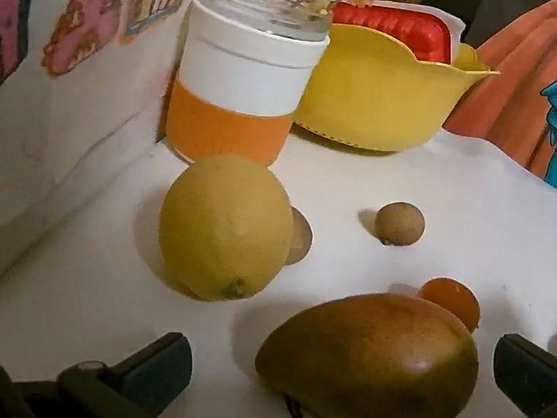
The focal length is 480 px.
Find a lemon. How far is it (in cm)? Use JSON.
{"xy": [226, 213], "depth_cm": 17.0}
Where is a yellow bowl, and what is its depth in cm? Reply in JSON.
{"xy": [371, 97], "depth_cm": 32.6}
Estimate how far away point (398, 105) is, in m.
0.33
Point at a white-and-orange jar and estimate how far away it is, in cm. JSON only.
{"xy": [254, 48], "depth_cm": 23.2}
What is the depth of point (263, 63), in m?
0.24
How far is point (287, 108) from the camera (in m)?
0.27
